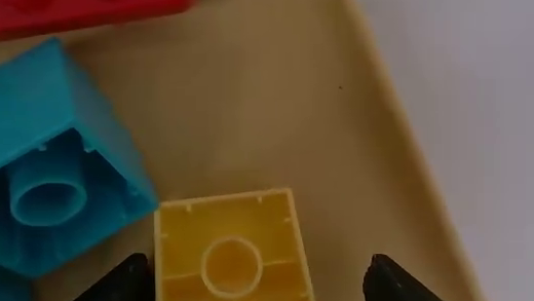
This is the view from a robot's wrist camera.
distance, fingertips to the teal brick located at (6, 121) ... 62 mm
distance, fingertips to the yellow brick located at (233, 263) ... 10 mm
